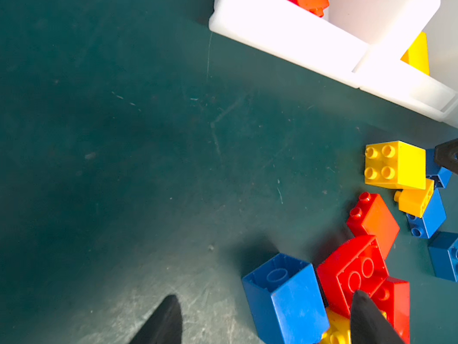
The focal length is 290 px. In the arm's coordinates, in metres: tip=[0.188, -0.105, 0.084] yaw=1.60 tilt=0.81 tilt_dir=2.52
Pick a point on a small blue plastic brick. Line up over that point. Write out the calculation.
Small blue plastic brick: pixel (280, 287)
Going straight down, the gripper lands at: (185, 250)
Error right in the picture ~ 0.042 m
Error up in the picture ~ -0.017 m
Picture right, in the arm's axes = (cos(yaw), sin(yaw)) = (cos(1.60), sin(1.60)) = (-0.029, 1.000)
Picture up, in the arm's axes = (-sin(yaw), cos(yaw)) = (-1.000, -0.029)
Move = error right * picture right + error up * picture up = 0.042 * (-0.029, 1.000) + (-0.017) * (-1.000, -0.029) = (0.016, 0.042) m
Target = tip + move = (0.188, -0.105) + (0.016, 0.042) = (0.204, -0.063) m
Length of the move = sqrt(0.016**2 + 0.042**2) = 0.045 m
Lined up before moving (within 0.02 m)? 0.045 >= 0.02, so no
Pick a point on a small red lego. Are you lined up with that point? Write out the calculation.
Small red lego: pixel (370, 218)
Going straight down, the gripper lands at: (185, 250)
Error right in the picture ~ 0.138 m
Error up in the picture ~ 0.007 m
Picture right, in the arm's axes = (cos(yaw), sin(yaw)) = (cos(1.60), sin(1.60)) = (-0.029, 1.000)
Picture up, in the arm's axes = (-sin(yaw), cos(yaw)) = (-1.000, -0.029)
Move = error right * picture right + error up * picture up = 0.138 * (-0.029, 1.000) + 0.007 * (-1.000, -0.029) = (-0.011, 0.138) m
Target = tip + move = (0.188, -0.105) + (-0.011, 0.138) = (0.177, 0.033) m
Length of the move = sqrt((-0.011)**2 + 0.138**2) = 0.138 m
Lined up (within 0.02 m)? 0.138 >= 0.02, so no
